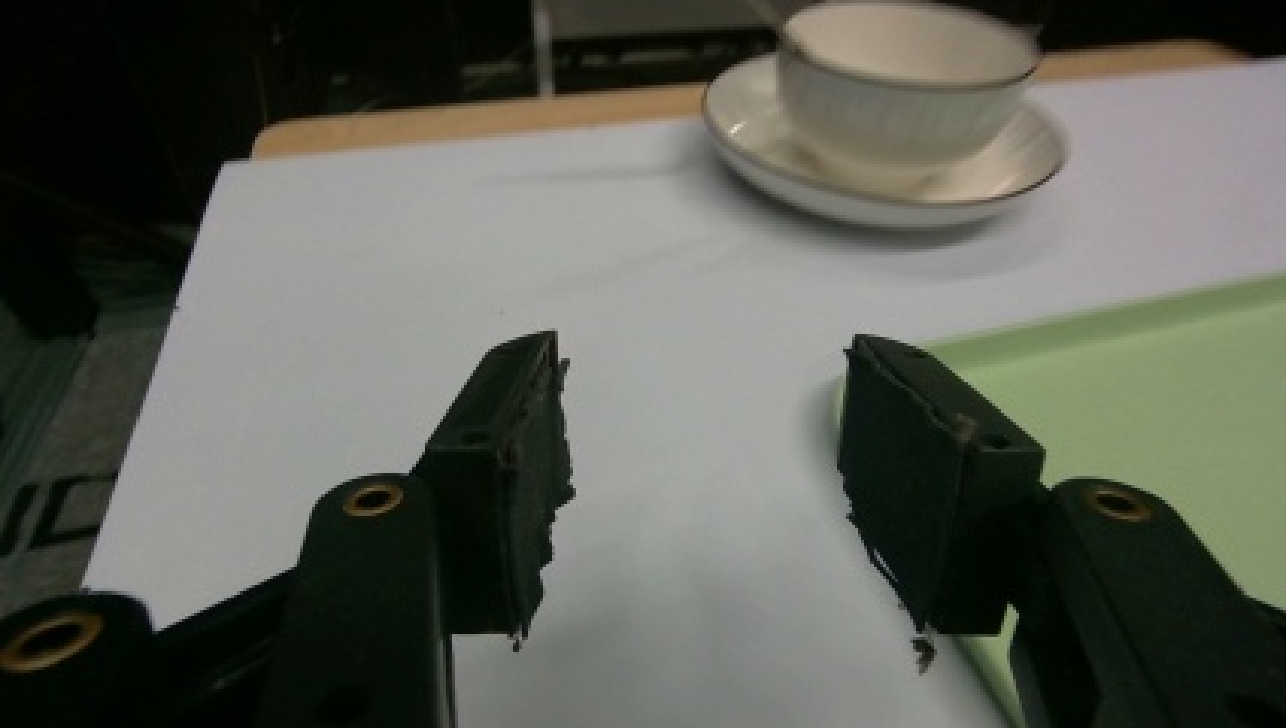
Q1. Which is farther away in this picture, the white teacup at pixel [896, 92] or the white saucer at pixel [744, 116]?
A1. white saucer

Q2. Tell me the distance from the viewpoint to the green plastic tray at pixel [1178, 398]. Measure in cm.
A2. 23.2

